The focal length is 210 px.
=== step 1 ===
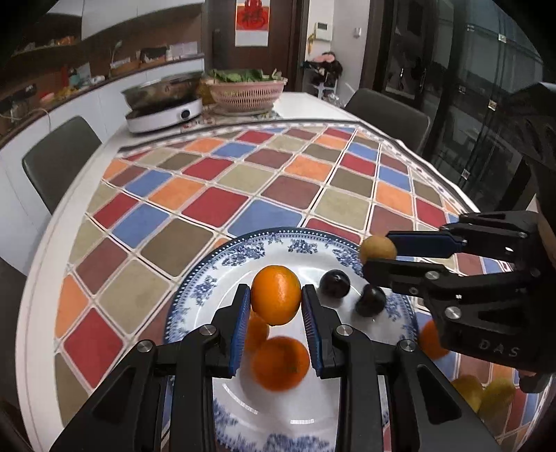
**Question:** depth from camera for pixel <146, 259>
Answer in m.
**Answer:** The distance between the lens and pixel <146, 259> is 0.21 m.

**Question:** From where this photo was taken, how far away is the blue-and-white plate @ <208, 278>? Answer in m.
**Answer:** The blue-and-white plate @ <208, 278> has a depth from the camera of 0.18 m.

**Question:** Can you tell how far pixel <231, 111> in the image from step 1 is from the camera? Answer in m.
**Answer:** The range from the camera to pixel <231, 111> in the image from step 1 is 0.53 m.

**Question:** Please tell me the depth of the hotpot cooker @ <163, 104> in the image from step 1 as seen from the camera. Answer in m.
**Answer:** From the lens, the hotpot cooker @ <163, 104> in the image from step 1 is about 0.44 m away.

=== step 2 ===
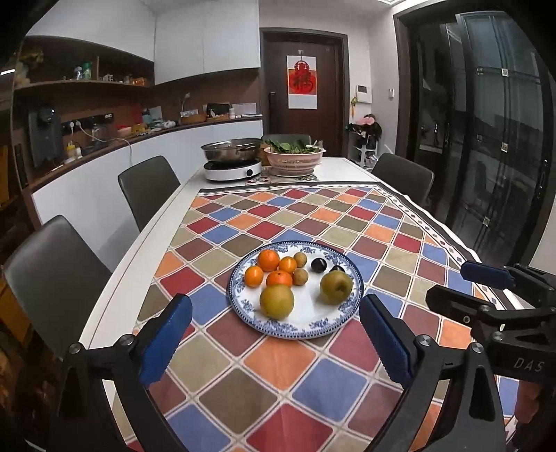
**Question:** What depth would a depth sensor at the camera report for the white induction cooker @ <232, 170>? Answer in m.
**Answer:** From the viewpoint of this photo, the white induction cooker @ <232, 170> is 0.77 m away.

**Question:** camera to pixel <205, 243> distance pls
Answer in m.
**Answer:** Relative to the camera, pixel <205, 243> sits at a depth of 0.46 m.

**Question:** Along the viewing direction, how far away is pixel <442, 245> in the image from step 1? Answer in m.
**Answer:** Pixel <442, 245> in the image from step 1 sits 0.10 m from the camera.

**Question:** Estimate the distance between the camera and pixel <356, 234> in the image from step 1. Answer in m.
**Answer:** Along the camera's viewing axis, pixel <356, 234> in the image from step 1 is 0.24 m out.

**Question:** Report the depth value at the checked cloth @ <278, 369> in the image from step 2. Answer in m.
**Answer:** The photo places the checked cloth @ <278, 369> in the image from step 2 at a depth of 0.22 m.

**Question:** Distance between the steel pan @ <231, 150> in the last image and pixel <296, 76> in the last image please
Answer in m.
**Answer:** The segment joining the steel pan @ <231, 150> in the last image and pixel <296, 76> in the last image has a length of 1.90 m.

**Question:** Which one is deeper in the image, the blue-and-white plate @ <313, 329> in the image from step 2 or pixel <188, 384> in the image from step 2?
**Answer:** For pixel <188, 384> in the image from step 2 versus the blue-and-white plate @ <313, 329> in the image from step 2, the deeper object is the blue-and-white plate @ <313, 329> in the image from step 2.

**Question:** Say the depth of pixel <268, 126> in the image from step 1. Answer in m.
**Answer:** Pixel <268, 126> in the image from step 1 sits 0.48 m from the camera.

